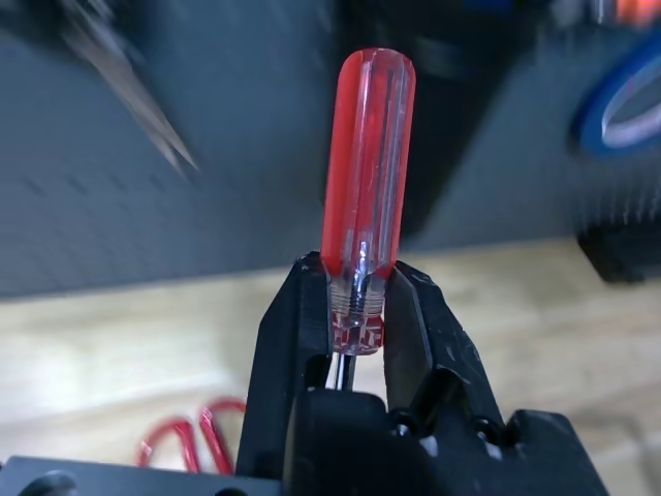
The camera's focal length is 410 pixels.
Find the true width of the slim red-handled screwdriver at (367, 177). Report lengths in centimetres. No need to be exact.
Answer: 2 cm
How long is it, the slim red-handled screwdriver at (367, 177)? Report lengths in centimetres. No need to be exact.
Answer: 9 cm
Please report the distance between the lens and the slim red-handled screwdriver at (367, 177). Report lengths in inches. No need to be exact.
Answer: 5 in
